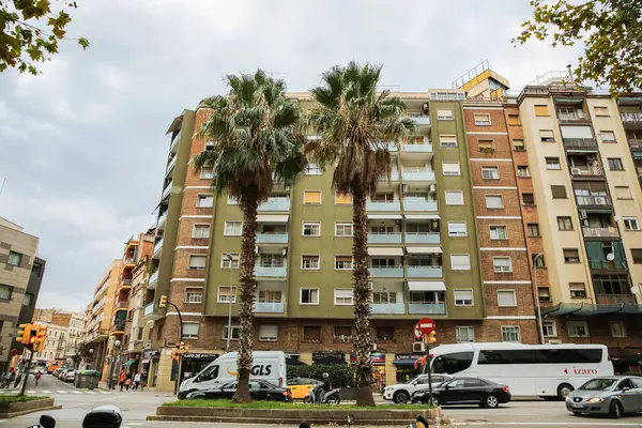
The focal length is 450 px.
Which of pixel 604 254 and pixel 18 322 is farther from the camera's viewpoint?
pixel 18 322

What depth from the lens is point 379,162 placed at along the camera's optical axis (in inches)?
680

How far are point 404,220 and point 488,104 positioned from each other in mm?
15219

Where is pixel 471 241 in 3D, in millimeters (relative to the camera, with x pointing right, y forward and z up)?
(12327, 37219, -2237)

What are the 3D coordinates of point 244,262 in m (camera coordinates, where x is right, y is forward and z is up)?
(-2.78, 16.52, -1.77)

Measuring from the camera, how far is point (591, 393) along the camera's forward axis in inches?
630

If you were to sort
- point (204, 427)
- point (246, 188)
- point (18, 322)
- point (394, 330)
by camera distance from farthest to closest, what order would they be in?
point (18, 322) → point (394, 330) → point (246, 188) → point (204, 427)

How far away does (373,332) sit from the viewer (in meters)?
35.8

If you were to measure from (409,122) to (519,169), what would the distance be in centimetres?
2657

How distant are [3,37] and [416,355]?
109 ft

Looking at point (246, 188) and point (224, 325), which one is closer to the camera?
point (246, 188)

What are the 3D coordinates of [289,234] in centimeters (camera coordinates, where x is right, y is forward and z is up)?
(-263, 3775, -174)

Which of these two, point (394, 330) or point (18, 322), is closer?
point (394, 330)

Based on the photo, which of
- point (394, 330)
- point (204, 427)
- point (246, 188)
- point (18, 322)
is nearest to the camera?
point (204, 427)

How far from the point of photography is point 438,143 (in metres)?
40.7

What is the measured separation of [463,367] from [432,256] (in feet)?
43.5

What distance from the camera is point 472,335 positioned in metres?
35.2

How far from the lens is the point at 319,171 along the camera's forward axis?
40188 mm

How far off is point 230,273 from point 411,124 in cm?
2291

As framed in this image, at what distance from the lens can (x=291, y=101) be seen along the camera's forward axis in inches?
738

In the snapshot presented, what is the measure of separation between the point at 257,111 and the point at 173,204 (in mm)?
26484

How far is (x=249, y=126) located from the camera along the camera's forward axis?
1745 cm

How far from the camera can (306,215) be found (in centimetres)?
3850
